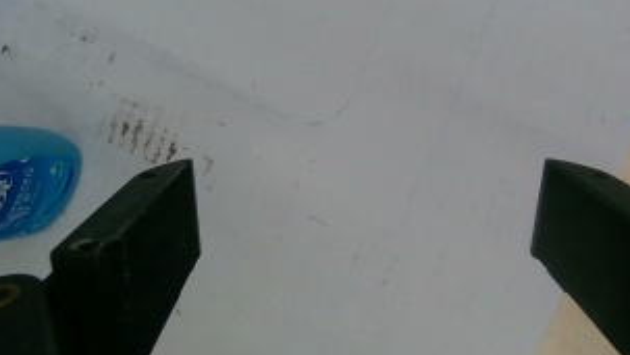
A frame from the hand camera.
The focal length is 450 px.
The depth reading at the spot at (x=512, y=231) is 12.7 in.
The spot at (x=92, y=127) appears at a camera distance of 14.8 in.
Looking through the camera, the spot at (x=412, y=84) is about 13.1 in away.
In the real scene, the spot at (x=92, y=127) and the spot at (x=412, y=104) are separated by 10.3 in, point to point.
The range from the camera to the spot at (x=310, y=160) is 13.6 in.
